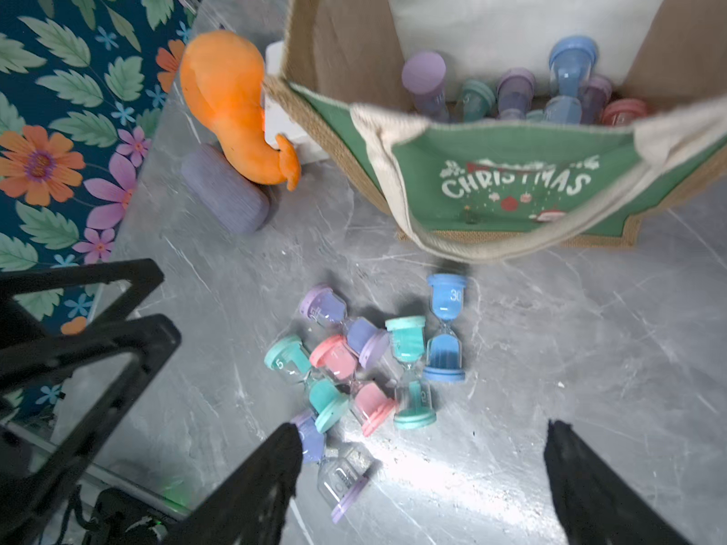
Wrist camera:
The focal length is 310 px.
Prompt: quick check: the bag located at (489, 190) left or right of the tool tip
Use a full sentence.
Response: Horizontally, the bag located at (489, 190) is offset from the gripper to the right.

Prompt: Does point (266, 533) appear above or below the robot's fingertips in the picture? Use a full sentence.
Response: Point (266, 533) appears below the robot's fingertips in the picture.

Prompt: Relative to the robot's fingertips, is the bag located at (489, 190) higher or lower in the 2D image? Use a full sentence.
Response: The bag located at (489, 190) is higher in the 2D image.

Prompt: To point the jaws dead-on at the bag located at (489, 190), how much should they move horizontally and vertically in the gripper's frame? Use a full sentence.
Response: In gripper coordinates, pointing the fingers straight at the bag located at (489, 190) calls for a shift of 4.8 centimeters to the right and 4.0 centimeters up.

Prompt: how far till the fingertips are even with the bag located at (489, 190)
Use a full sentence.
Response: The fingertips would draw level with the bag located at (489, 190) after a forward move of 14.2 centimeters.

